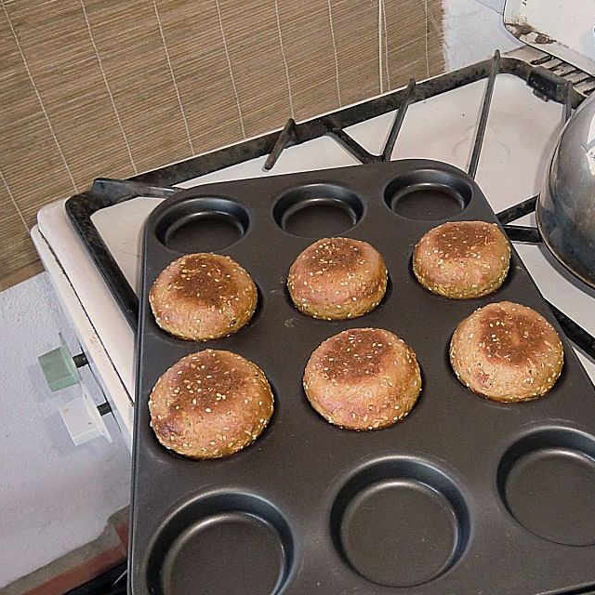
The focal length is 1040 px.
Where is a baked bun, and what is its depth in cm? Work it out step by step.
Pixel: (210, 404)
Opposite edges: (151, 421), (271, 388)
Size in the image = √((271 - 151)² + (421 - 388)²) = 124 px
Actual size ≈ 7.5 cm
Depth = focal length · actual size / size in the image = 1040 · 7.5 / 124 = 62.9 cm
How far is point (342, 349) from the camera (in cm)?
64.8
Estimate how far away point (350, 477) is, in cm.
60.8
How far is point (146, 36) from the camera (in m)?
0.929
